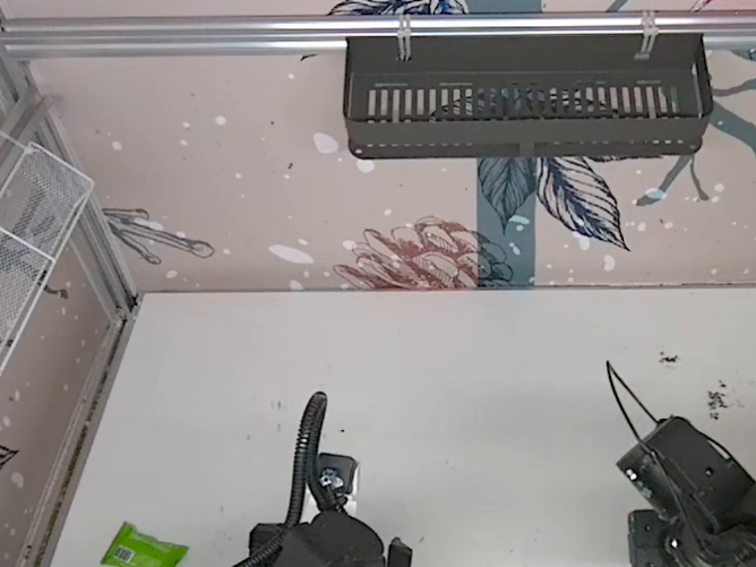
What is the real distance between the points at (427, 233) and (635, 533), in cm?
62.9
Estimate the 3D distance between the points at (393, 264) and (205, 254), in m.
0.279
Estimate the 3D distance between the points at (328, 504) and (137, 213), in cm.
70.7
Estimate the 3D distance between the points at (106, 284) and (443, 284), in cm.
49.9
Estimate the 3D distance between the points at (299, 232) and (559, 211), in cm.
37.9
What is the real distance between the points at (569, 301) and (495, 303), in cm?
11.5
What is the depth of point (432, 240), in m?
1.208
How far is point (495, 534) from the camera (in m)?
0.975
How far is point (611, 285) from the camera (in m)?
1.267
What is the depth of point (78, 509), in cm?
101.2
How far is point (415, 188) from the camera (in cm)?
114.7
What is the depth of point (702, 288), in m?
1.269
